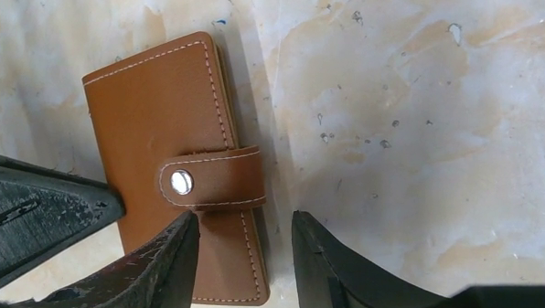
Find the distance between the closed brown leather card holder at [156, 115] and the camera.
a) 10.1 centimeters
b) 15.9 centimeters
b
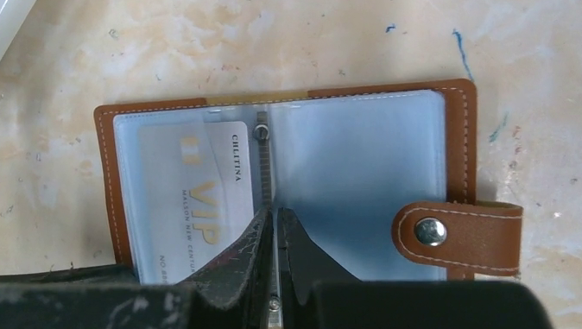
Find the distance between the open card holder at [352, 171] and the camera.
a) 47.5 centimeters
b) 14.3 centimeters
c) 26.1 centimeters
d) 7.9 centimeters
b
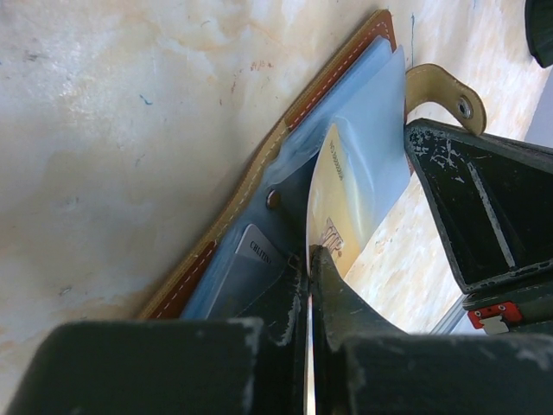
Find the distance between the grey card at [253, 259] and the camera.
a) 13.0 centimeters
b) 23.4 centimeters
a
